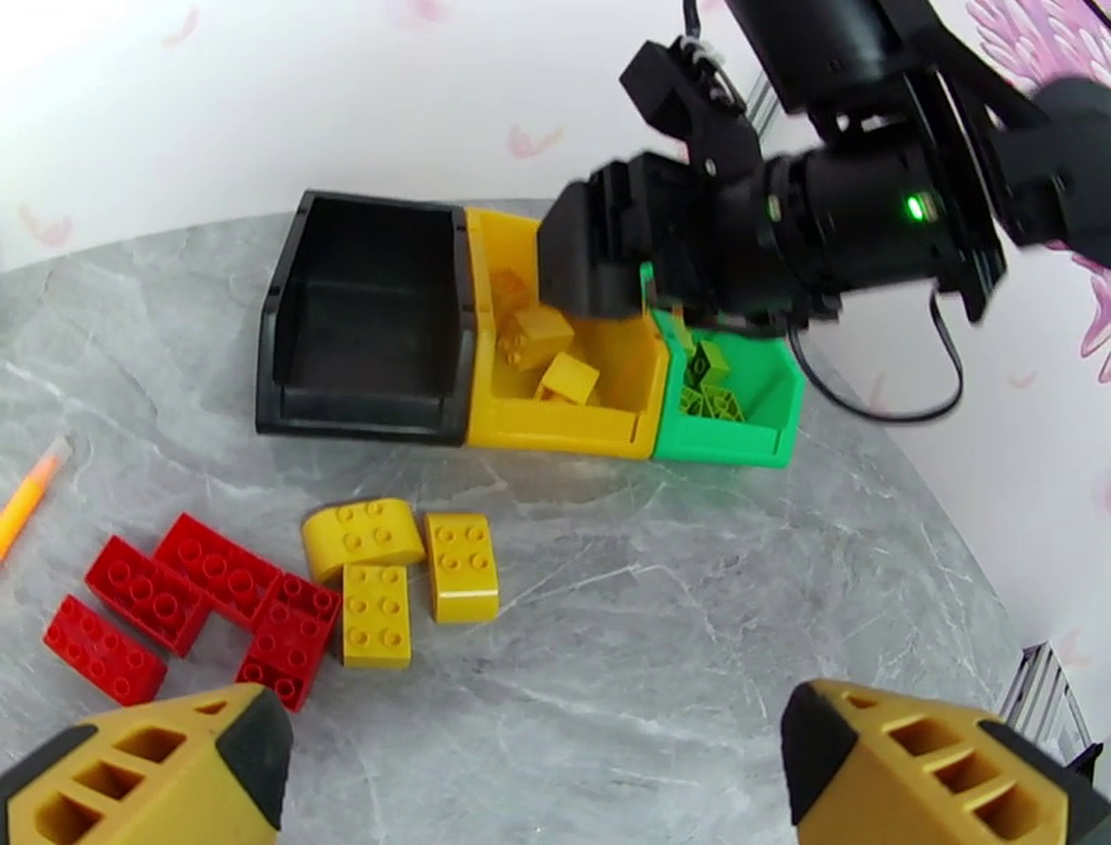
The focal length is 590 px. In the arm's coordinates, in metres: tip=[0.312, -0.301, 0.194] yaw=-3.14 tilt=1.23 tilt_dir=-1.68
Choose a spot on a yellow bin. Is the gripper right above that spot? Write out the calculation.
Yellow bin: pixel (615, 424)
Spot straight below the gripper: (419, 802)
Offset right in the picture ≈ 0.092 m
Offset up in the picture ≈ 0.220 m
Picture right, in the arm's axes = (cos(yaw), sin(yaw)) = (cos(-3.14), sin(-3.14)) = (-1.000, -0.002)
Picture up, in the arm's axes = (-sin(yaw), cos(yaw)) = (0.002, -1.000)
Move = offset right × picture right + offset up × picture up = 0.092 × (-1.000, -0.002) + 0.220 × (0.002, -1.000) = (-0.092, -0.220) m
New position = tip + move = (0.312, -0.301) + (-0.092, -0.220) = (0.220, -0.521) m
Length of the move = √((-0.092)² + (-0.220)²) = 0.238 m
Lined up (within 0.02 m)? 0.238 ≥ 0.02, so no
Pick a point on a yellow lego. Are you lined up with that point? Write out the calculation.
Yellow lego: pixel (464, 567)
Spot straight below the gripper: (419, 802)
Offset right in the picture ≈ 0.011 m
Offset up in the picture ≈ 0.120 m
Picture right, in the arm's axes = (cos(yaw), sin(yaw)) = (cos(-3.14), sin(-3.14)) = (-1.000, -0.002)
Picture up, in the arm's axes = (-sin(yaw), cos(yaw)) = (0.002, -1.000)
Move = offset right × picture right + offset up × picture up = 0.011 × (-1.000, -0.002) + 0.120 × (0.002, -1.000) = (-0.011, -0.120) m
New position = tip + move = (0.312, -0.301) + (-0.011, -0.120) = (0.301, -0.421) m
Length of the move = √((-0.011)² + (-0.120)²) = 0.121 m
Lined up (within 0.02 m)? 0.121 ≥ 0.02, so no
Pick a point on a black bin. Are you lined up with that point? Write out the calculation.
Black bin: pixel (368, 330)
Spot straight below the gripper: (419, 802)
Offset right in the picture ≈ -0.073 m
Offset up in the picture ≈ 0.300 m
Picture right, in the arm's axes = (cos(yaw), sin(yaw)) = (cos(-3.14), sin(-3.14)) = (-1.000, -0.002)
Picture up, in the arm's axes = (-sin(yaw), cos(yaw)) = (0.002, -1.000)
Move = offset right × picture right + offset up × picture up = -0.073 × (-1.000, -0.002) + 0.300 × (0.002, -1.000) = (0.074, -0.300) m
New position = tip + move = (0.312, -0.301) + (0.074, -0.300) = (0.386, -0.601) m
Length of the move = √(0.074² + (-0.300)²) = 0.309 m
Lined up (within 0.02 m)? 0.309 ≥ 0.02, so no
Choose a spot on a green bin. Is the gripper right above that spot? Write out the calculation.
Green bin: pixel (765, 380)
Spot straight below the gripper: (419, 802)
Offset right in the picture ≈ 0.220 m
Offset up in the picture ≈ 0.290 m
Picture right, in the arm's axes = (cos(yaw), sin(yaw)) = (cos(-3.14), sin(-3.14)) = (-1.000, -0.002)
Picture up, in the arm's axes = (-sin(yaw), cos(yaw)) = (0.002, -1.000)
Move = offset right × picture right + offset up × picture up = 0.220 × (-1.000, -0.002) + 0.290 × (0.002, -1.000) = (-0.219, -0.290) m
New position = tip + move = (0.312, -0.301) + (-0.219, -0.290) = (0.093, -0.591) m
Length of the move = √((-0.219)² + (-0.290)²) = 0.363 m
Lined up (within 0.02 m)? 0.363 ≥ 0.02, so no
